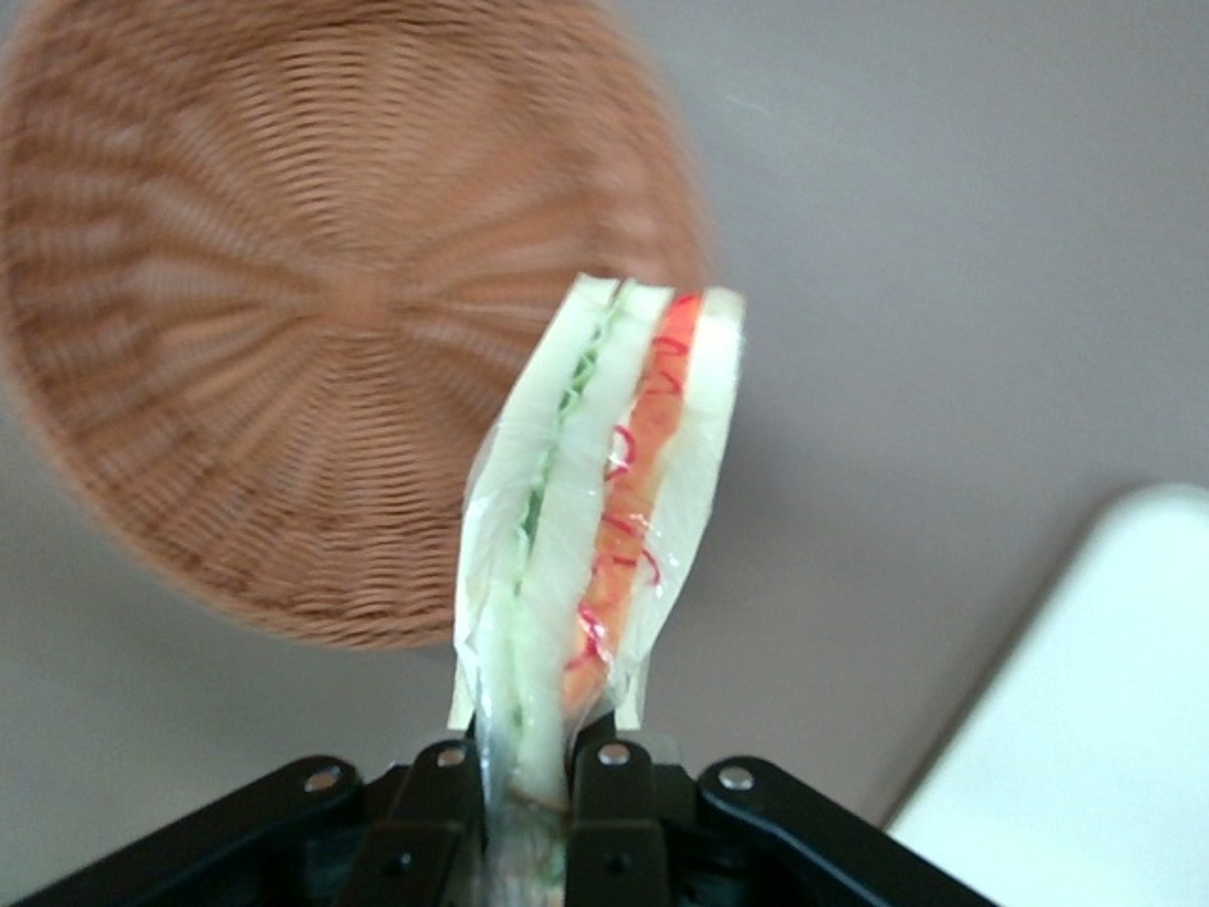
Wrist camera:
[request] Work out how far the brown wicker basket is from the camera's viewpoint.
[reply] 33 centimetres
